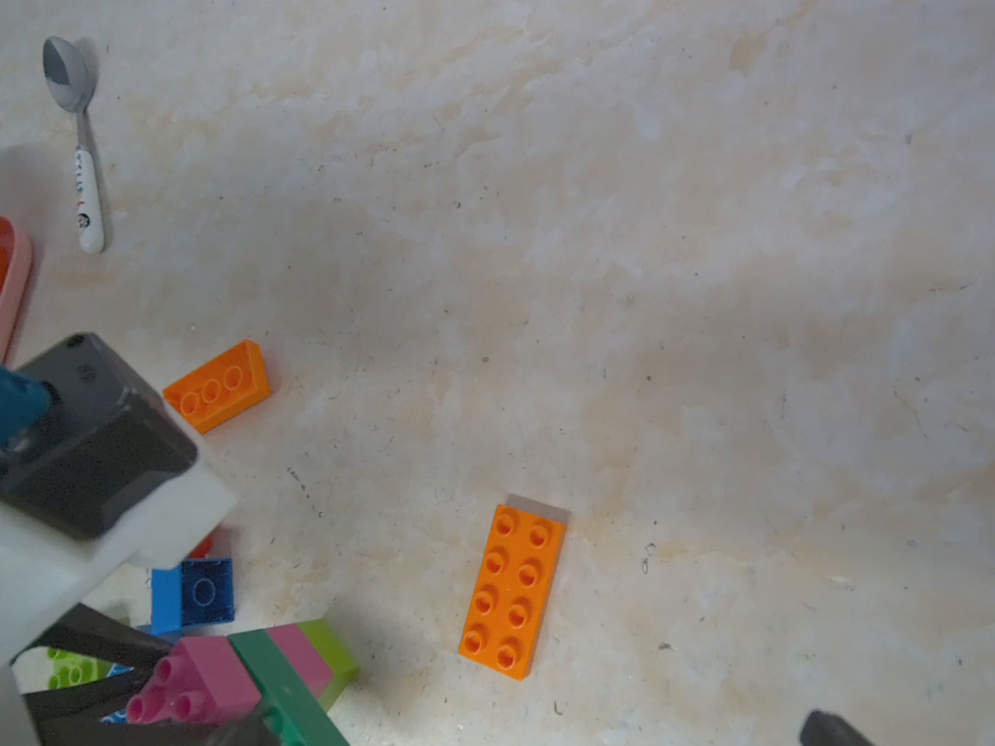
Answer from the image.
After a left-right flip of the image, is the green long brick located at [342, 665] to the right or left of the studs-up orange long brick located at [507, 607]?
Right
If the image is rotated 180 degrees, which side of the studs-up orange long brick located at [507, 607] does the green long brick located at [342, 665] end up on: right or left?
Right
